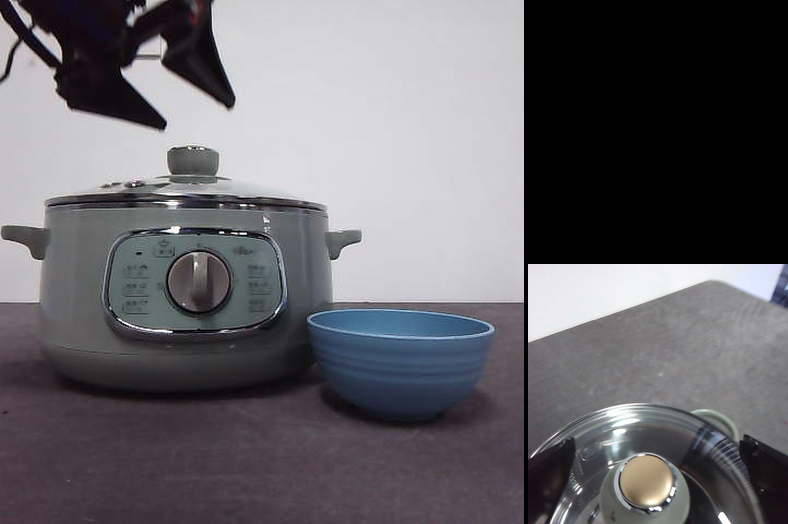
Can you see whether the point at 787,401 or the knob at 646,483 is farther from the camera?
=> the point at 787,401
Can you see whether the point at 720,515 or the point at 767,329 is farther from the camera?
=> the point at 767,329
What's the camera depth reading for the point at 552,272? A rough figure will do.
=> around 53 cm
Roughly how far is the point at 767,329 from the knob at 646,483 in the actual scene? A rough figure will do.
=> around 66 cm
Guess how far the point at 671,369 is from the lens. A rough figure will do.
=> around 56 cm
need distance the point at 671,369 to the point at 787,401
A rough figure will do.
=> around 25 cm
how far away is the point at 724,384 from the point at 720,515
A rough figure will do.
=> around 31 cm
